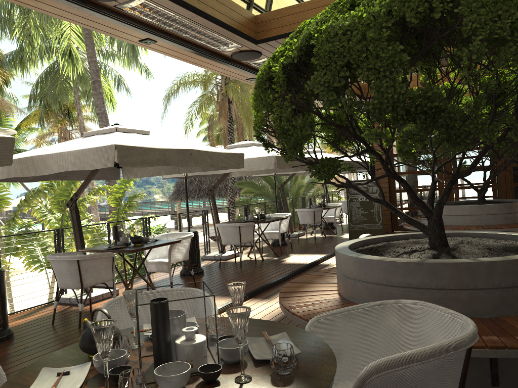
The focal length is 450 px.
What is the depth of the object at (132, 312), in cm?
184.4
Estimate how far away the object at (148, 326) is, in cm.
202.1
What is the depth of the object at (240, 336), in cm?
145.2
